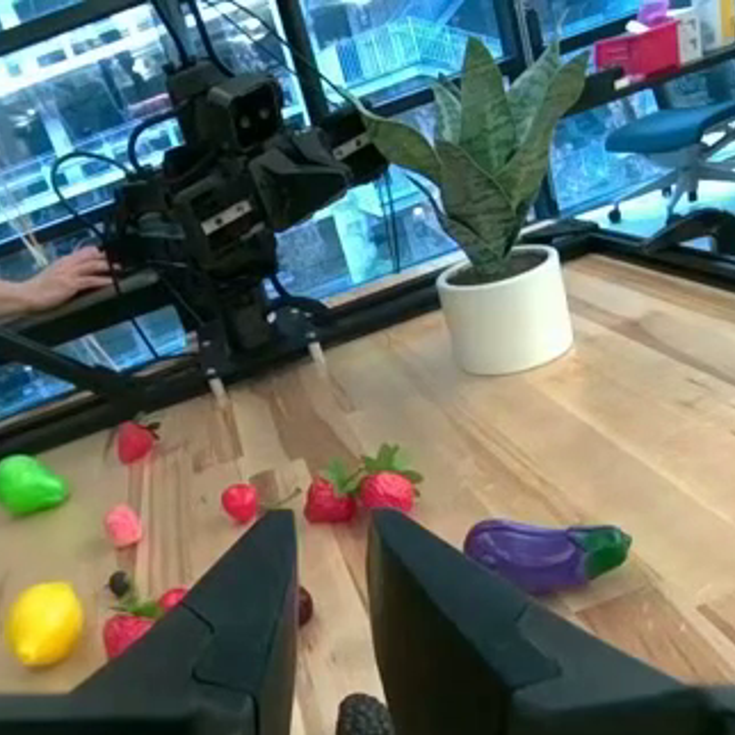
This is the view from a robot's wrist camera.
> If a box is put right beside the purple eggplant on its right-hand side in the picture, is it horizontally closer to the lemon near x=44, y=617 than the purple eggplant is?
no
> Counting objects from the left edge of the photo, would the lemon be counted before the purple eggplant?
yes
